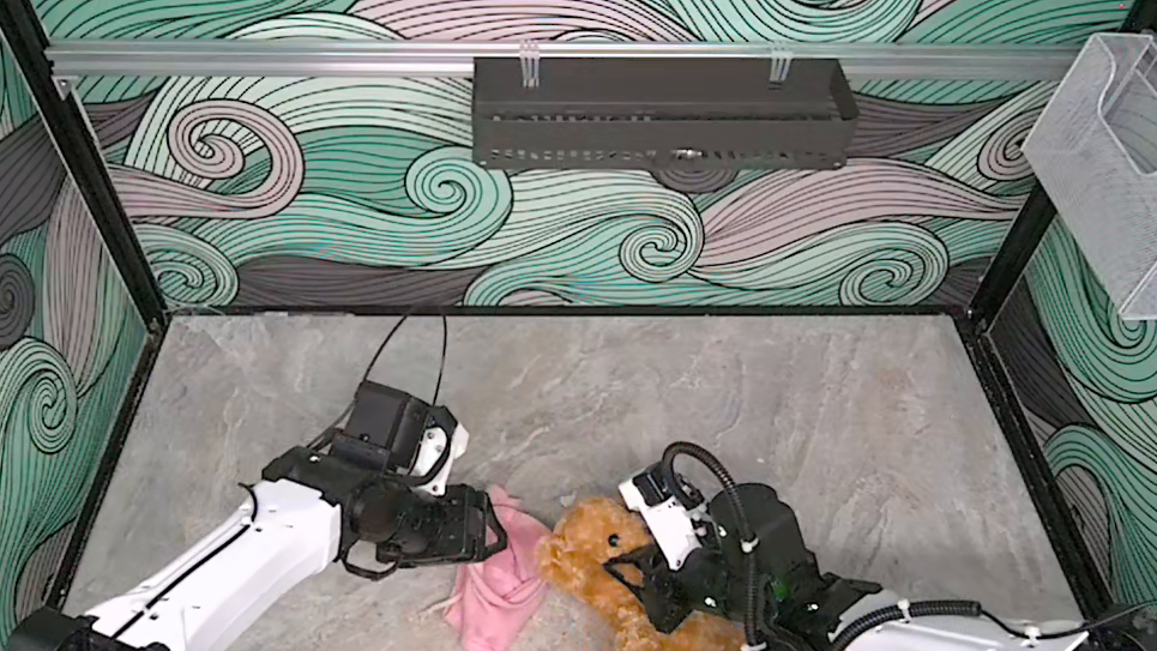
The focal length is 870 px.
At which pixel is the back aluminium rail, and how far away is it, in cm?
(769, 59), 95.2 cm
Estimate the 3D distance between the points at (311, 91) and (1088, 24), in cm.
87.2
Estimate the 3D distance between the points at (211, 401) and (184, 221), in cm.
24.7
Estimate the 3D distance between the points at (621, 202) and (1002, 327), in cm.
58.6
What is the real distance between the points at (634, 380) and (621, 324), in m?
0.10
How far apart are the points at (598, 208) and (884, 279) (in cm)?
43.6
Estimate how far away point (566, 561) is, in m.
0.86
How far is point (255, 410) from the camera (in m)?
1.12
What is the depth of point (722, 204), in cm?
114.6
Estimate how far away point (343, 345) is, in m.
1.20
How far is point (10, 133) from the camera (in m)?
0.94
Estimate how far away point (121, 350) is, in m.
1.19
